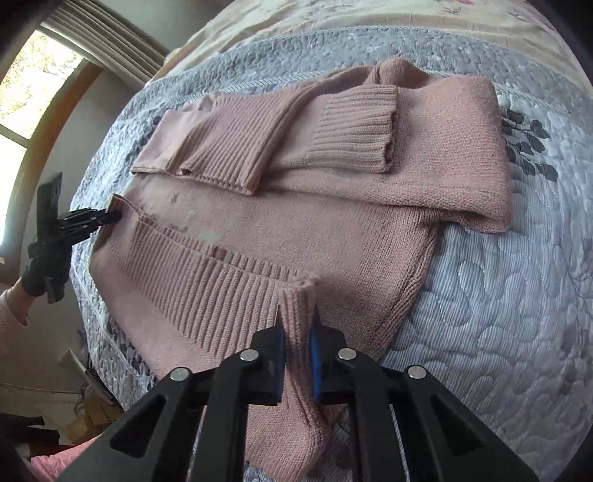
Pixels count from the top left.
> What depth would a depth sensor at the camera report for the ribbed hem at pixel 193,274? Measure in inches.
Maybe 7.8 inches.
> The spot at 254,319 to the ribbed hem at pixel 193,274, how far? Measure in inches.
I'd say 3.1 inches.
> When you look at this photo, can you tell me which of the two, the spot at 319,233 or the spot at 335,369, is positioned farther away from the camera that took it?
The spot at 319,233 is further.
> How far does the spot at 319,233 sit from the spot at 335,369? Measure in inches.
I'd say 4.2 inches.
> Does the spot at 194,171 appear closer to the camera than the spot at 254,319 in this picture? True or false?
false
